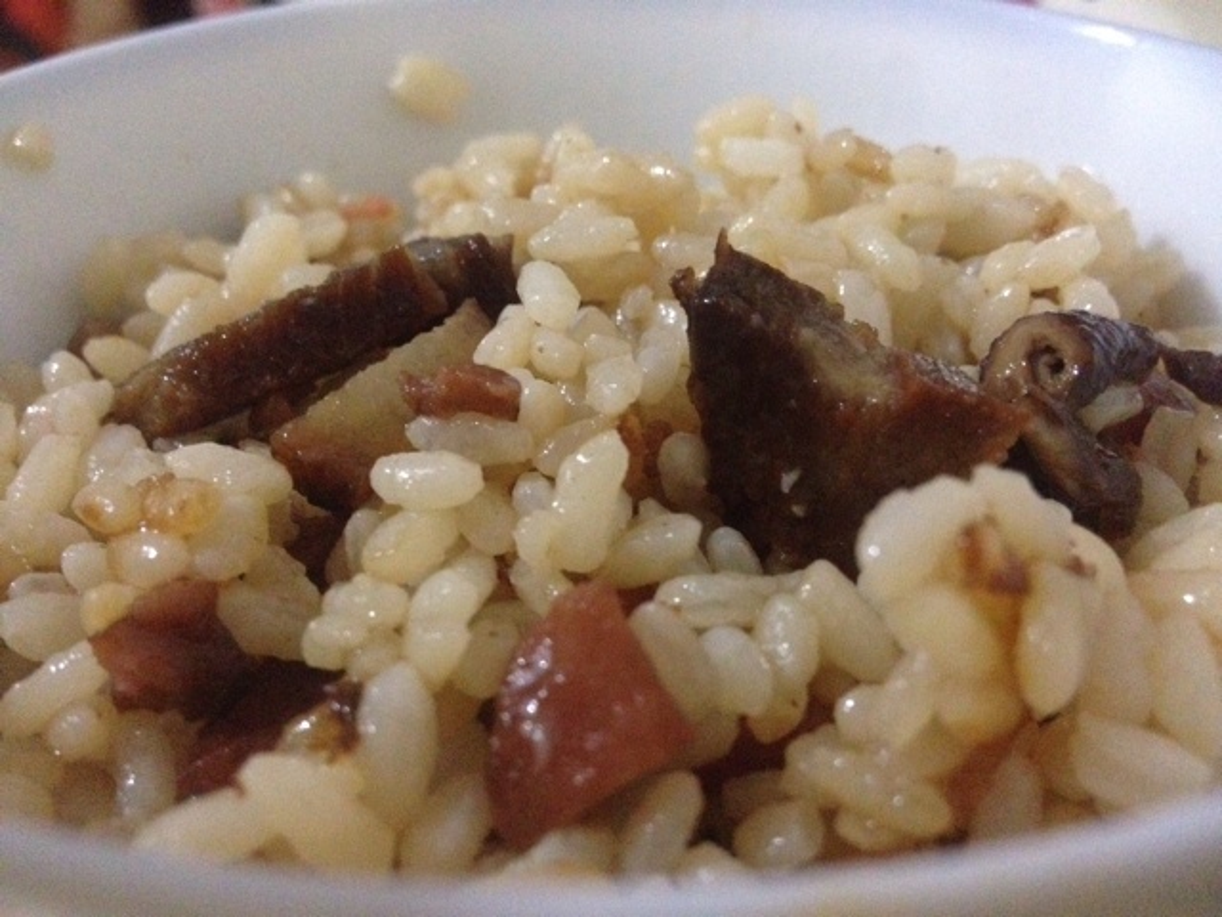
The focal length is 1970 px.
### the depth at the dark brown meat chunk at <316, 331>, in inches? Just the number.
5.2

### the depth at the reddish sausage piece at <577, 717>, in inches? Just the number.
4.2

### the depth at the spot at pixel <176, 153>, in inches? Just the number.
6.5

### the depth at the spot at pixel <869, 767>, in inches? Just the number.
4.2

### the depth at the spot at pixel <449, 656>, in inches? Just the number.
4.4

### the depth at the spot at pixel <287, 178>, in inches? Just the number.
6.8

